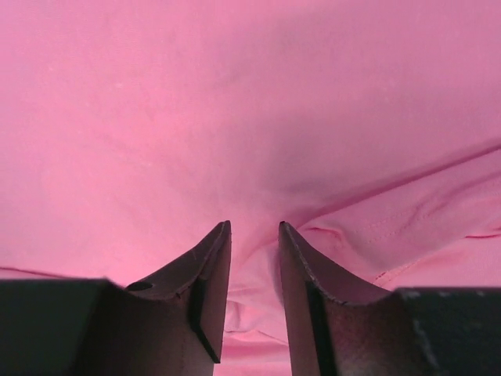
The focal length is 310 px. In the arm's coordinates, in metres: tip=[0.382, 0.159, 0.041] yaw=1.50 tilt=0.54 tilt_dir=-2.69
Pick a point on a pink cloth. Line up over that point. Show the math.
Pink cloth: pixel (159, 121)
Going straight down, the gripper lands at: (269, 204)
Offset right in the image: about -0.063 m
Offset up in the image: about 0.044 m
Image right, in the arm's axes = (cos(yaw), sin(yaw)) = (cos(1.50), sin(1.50)) = (0.071, 0.997)
Image up, in the arm's axes = (-sin(yaw), cos(yaw)) = (-0.997, 0.071)
Move = offset right * image right + offset up * image up = -0.063 * (0.071, 0.997) + 0.044 * (-0.997, 0.071) = (-0.048, -0.060) m
Goal = tip + move = (0.382, 0.159) + (-0.048, -0.060) = (0.334, 0.099) m
Length of the move = sqrt((-0.048)^2 + (-0.060)^2) = 0.077 m
Already lined up (within 0.02 m)? 0.077 >= 0.02, so no
